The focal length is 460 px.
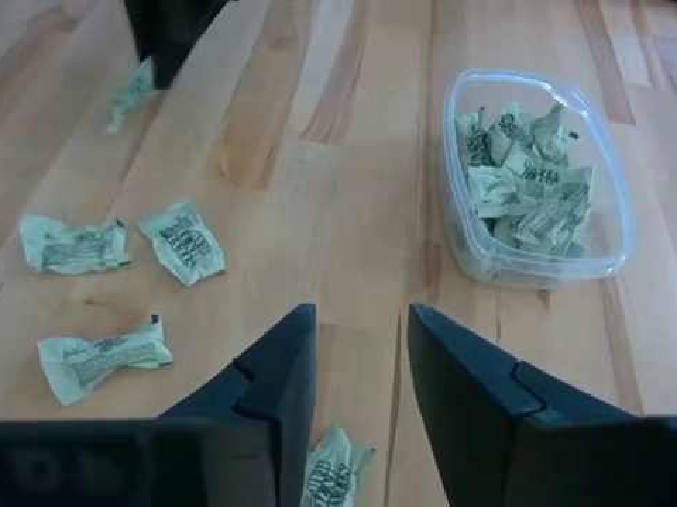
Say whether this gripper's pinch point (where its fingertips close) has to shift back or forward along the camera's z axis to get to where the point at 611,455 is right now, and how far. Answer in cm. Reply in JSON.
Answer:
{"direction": "back", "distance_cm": 6.8}

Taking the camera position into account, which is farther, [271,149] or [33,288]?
[271,149]

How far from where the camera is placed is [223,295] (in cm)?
24.4

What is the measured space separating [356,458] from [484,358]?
0.155 meters

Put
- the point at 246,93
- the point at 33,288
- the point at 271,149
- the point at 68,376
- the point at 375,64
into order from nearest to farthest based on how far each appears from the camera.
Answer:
the point at 68,376 → the point at 33,288 → the point at 271,149 → the point at 246,93 → the point at 375,64

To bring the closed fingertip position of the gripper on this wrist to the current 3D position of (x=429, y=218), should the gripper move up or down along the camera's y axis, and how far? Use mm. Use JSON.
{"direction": "up", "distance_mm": 40}

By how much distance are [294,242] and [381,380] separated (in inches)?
3.61

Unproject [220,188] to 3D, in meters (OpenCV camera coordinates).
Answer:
(-0.072, -0.040, 0.280)

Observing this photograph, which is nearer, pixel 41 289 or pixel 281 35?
pixel 41 289

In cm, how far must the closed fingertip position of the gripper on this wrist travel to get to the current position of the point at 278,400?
4.8

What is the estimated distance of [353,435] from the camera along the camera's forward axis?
0.705 feet

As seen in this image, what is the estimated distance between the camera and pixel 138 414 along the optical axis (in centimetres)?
20.8

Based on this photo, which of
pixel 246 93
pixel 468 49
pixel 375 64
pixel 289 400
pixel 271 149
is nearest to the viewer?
pixel 289 400

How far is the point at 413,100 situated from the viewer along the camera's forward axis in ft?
1.125

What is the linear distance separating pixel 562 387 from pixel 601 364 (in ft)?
0.714

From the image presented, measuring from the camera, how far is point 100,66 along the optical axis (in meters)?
0.324

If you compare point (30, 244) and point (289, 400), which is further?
point (30, 244)

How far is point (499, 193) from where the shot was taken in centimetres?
25.2

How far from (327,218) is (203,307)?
0.090 metres

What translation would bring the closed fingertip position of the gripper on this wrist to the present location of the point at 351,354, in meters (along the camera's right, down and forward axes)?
(-0.001, 0.033, 0.126)

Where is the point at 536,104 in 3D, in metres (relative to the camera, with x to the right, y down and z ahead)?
(0.132, -0.099, 0.307)

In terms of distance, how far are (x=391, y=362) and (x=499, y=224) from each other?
9.5cm

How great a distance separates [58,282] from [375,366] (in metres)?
0.171

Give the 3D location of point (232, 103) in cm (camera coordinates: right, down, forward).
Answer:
(-7.5, -10.5, 31.9)

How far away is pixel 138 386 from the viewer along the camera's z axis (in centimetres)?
21.4

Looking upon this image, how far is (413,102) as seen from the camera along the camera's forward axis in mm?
342

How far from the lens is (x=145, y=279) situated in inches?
9.57
